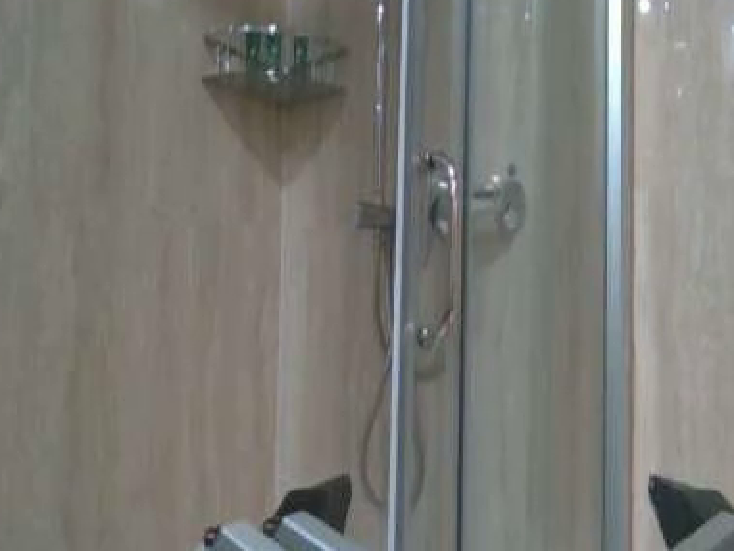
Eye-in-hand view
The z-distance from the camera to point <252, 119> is 1.51 m.
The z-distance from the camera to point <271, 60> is 1.44 m.
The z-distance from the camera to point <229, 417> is 1.46 m.
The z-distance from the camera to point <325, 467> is 1.39 m.
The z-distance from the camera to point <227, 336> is 1.46 m.
